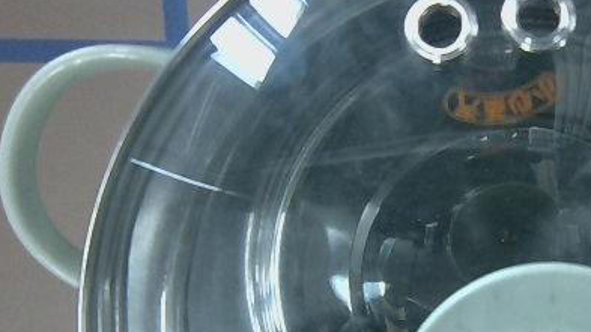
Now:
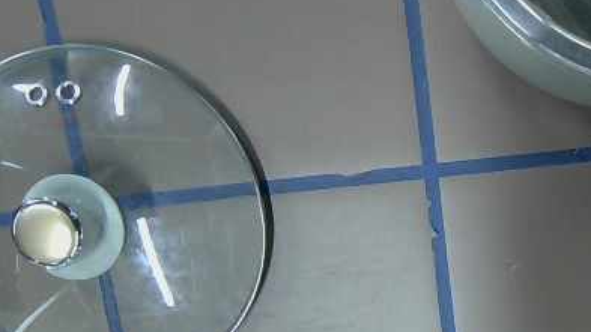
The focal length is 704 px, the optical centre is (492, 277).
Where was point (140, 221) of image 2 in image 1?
out of view
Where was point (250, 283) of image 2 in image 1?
out of view
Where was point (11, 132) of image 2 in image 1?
out of view
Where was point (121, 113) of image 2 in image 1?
out of view
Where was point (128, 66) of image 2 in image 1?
out of view
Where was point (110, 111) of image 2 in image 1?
out of view
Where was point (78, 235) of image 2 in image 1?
out of view
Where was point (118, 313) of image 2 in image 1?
out of view
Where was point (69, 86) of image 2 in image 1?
out of view
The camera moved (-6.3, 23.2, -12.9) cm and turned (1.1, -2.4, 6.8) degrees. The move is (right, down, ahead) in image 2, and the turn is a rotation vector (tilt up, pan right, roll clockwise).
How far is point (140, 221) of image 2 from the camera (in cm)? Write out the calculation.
Match in image 1: out of view, so can't triangulate
Estimated depth ≈ 49.5 cm
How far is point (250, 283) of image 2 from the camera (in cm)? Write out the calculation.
Match in image 1: out of view, so can't triangulate
Estimated depth ≈ 50.3 cm
